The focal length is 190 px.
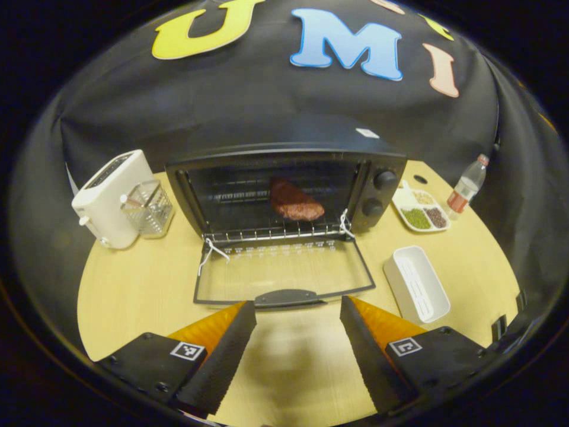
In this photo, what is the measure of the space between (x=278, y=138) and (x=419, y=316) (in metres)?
0.352

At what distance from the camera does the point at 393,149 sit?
0.234 m

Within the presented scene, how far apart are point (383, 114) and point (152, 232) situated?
736 mm

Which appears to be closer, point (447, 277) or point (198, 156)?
point (198, 156)

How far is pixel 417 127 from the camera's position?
1.603 feet

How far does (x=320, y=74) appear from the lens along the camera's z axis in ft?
1.213

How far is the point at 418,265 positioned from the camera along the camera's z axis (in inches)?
10.54

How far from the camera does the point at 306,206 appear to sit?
0.989ft

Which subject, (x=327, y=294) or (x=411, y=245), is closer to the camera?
(x=327, y=294)

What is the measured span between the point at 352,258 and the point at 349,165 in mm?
179

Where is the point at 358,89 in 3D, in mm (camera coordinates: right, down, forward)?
(208, -405, 403)

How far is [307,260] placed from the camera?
31.3 centimetres

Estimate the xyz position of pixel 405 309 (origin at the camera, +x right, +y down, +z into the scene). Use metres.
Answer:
(0.184, 0.167, 0.211)

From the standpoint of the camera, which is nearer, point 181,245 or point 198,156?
point 198,156

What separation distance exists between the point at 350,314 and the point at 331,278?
0.180 m

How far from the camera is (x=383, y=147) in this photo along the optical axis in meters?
0.233

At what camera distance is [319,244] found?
33.8 cm

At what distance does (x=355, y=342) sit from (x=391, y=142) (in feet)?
2.243

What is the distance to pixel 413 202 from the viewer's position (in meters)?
0.398

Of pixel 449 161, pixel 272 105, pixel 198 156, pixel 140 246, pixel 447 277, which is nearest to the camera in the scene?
pixel 198 156

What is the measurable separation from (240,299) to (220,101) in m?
0.527

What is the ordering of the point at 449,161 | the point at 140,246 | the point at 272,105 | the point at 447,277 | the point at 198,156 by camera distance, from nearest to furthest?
1. the point at 198,156
2. the point at 447,277
3. the point at 140,246
4. the point at 272,105
5. the point at 449,161

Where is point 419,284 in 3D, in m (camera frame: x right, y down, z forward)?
(0.239, 0.144, 0.250)
